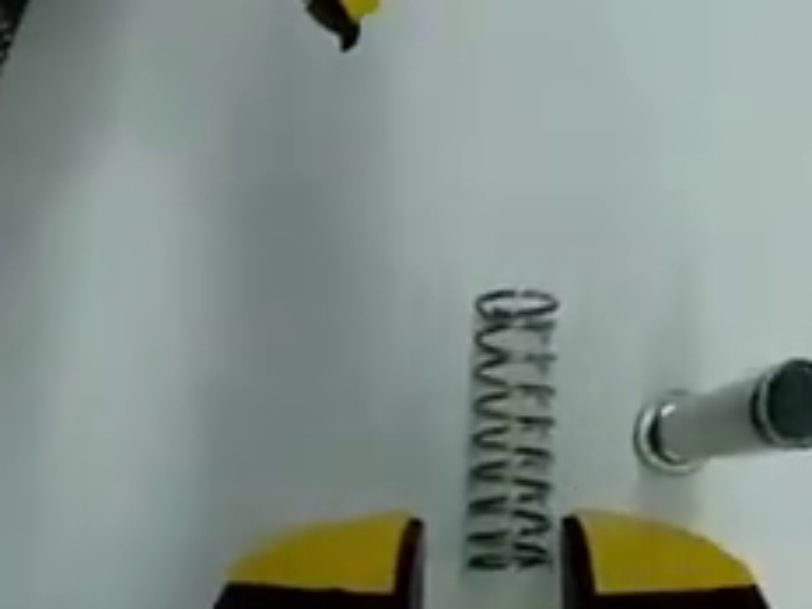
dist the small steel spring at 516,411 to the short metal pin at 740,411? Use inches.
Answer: Straight line: 2.2 in.
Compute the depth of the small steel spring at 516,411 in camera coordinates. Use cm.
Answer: 13.5 cm or so.
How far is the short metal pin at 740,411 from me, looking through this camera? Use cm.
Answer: Maybe 8.7 cm.
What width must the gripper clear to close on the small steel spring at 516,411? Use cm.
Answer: The small steel spring at 516,411: about 1.6 cm.
